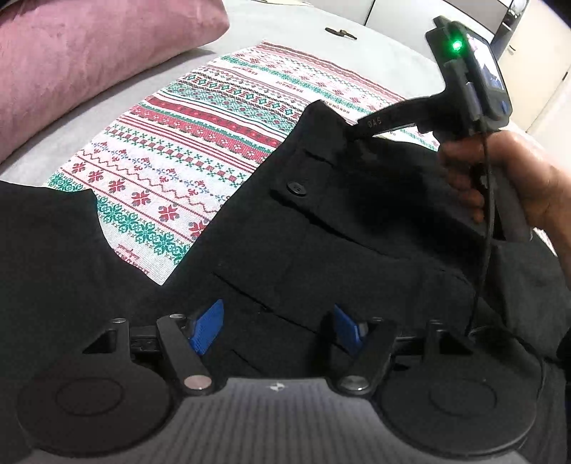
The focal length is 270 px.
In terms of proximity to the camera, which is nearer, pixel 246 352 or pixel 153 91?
pixel 246 352

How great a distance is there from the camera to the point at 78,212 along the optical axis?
0.149 m

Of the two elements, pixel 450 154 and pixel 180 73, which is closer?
pixel 450 154

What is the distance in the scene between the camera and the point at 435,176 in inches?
9.28

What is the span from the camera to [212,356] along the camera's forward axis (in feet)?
0.410

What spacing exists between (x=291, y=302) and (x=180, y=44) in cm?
35.2

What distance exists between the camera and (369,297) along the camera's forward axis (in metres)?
0.159

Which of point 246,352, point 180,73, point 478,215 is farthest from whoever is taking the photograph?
point 180,73

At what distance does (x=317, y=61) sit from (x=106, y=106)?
0.358 meters

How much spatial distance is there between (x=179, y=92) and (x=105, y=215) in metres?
0.188

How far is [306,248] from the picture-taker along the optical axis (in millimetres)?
173

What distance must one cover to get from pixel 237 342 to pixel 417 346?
90 millimetres

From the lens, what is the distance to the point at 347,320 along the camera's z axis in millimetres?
112

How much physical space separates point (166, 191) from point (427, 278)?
8.25 inches

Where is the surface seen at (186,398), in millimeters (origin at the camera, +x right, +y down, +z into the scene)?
(-22, 37, 51)

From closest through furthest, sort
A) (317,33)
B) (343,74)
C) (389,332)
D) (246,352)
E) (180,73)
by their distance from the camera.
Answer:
(389,332), (246,352), (180,73), (343,74), (317,33)

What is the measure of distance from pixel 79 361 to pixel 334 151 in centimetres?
24.1

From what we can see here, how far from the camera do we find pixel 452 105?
12.8 centimetres

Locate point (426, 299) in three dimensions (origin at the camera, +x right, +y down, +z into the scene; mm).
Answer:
(104, 42, 163)

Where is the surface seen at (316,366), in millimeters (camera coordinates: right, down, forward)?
(20, 70, 132)

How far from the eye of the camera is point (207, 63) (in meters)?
0.312

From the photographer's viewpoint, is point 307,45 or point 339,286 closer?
point 339,286

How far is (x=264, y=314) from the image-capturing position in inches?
5.66
